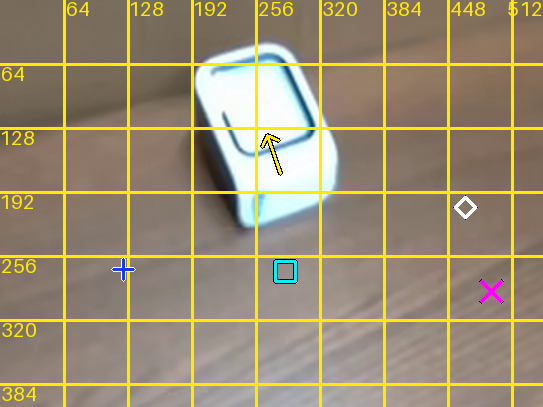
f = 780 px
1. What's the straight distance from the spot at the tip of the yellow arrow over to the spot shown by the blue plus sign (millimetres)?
That's roughly 155 millimeters.
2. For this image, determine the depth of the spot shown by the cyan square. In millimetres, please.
The spot shown by the cyan square sits about 626 millimeters away.
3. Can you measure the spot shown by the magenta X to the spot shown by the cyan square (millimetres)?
roughly 168 millimeters
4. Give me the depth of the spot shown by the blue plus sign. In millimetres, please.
I'd estimate 616 millimeters.
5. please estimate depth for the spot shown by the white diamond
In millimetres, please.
Depth: 680 millimeters.
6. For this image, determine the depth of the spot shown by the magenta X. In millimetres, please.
Roughly 629 millimeters.
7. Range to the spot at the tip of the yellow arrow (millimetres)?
The spot at the tip of the yellow arrow sits about 619 millimeters away.
